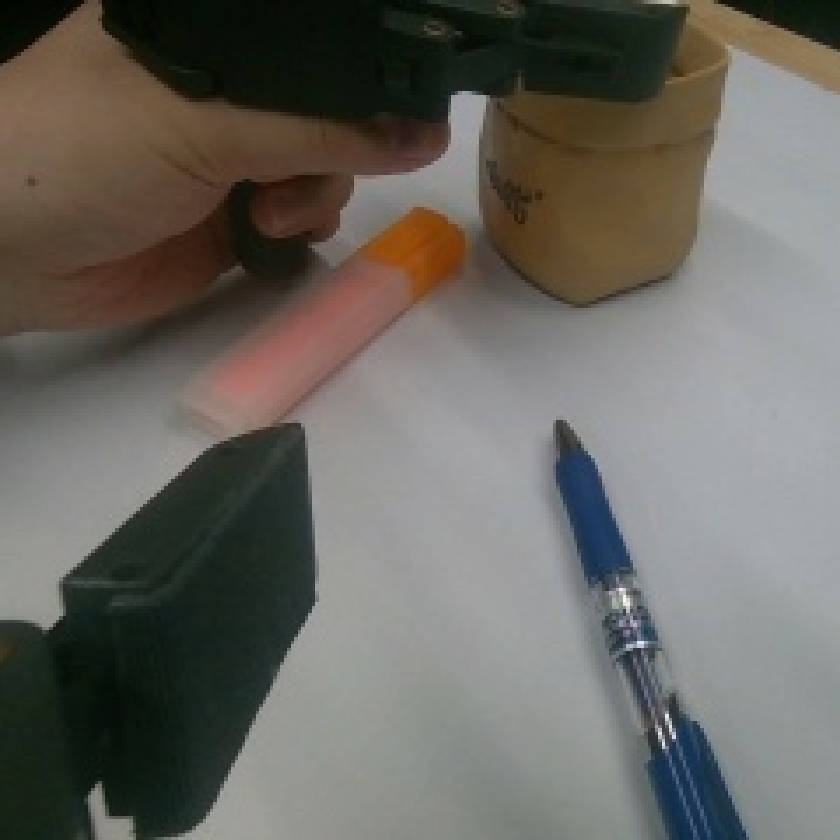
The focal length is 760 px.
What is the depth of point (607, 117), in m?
0.218
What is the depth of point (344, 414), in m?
0.229
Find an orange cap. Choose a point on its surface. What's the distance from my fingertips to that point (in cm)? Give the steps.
Where the fingertips would meet: pixel (571, 464), depth ≈ 11.2 cm
Orange cap: pixel (425, 250), depth ≈ 26.5 cm
Forward = object depth − fingertip depth = 26.5 − 11.2 = 15.3 cm
Right of the fingertips ≈ -3.9 cm
Down from the fingertips ≈ -6.5 cm
Total distance = √(forward² + right² + down²) = √(15.3² + (-3.9)² + (-6.5)²) = 17.1 cm
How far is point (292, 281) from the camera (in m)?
0.275
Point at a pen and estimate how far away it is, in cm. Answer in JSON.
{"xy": [610, 561], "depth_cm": 18.3}
